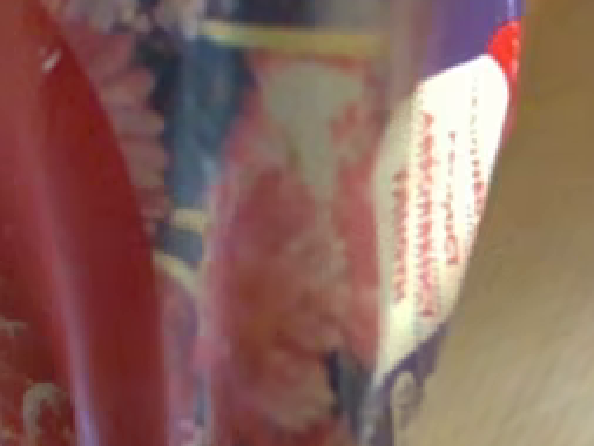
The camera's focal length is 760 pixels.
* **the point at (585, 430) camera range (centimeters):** 22.1
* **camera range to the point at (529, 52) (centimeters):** 20.7
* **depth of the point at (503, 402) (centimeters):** 22.2
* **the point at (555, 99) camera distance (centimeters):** 20.9
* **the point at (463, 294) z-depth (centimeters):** 21.8
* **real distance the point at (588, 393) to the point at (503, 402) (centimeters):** 2.1
